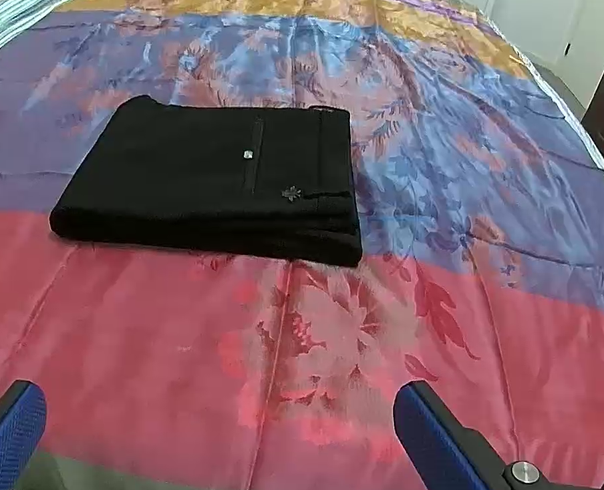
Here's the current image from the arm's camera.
1. Check whether the distance from the camera to the point at <315, 145> exceeds 30 centimetres. Yes or no?
Yes
2. Could you estimate how far the point at <388, 22> is from the camera?
90.3 centimetres
3. what is distance of the point at <380, 262> to the camera
40.8 centimetres
